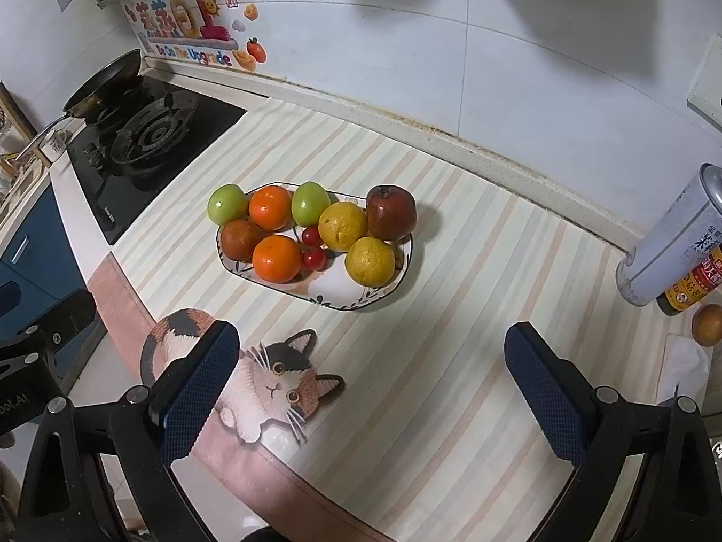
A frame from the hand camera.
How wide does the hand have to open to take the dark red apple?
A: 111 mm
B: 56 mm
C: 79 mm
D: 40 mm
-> B
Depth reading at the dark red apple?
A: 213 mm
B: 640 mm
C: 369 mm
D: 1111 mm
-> C
